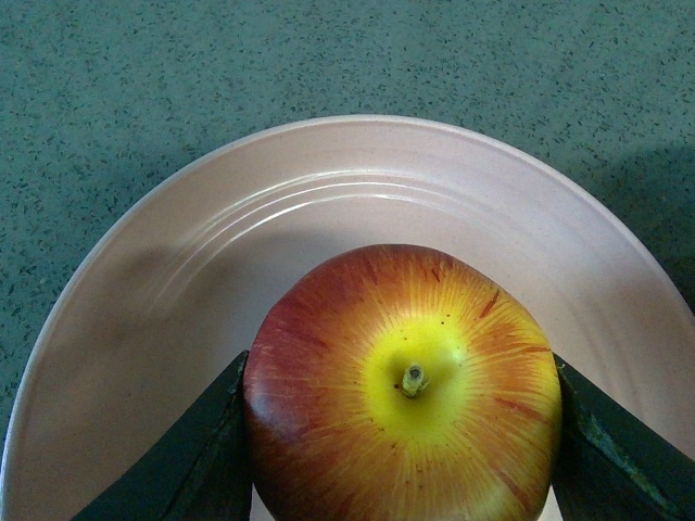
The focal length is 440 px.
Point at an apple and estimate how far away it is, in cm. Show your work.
Location: (402, 385)
Edge pixels: (243, 382), (558, 382)
Size in pixels = 558 - 243 = 315 px
Real size ~ 6.1 cm
Depth = focal length * real size / size in pixels = 440 * 6.1 / 315 = 8.5 cm
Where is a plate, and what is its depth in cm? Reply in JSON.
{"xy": [172, 293], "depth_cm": 14.2}
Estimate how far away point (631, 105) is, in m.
0.207
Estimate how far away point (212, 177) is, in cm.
14.7
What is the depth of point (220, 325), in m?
0.144
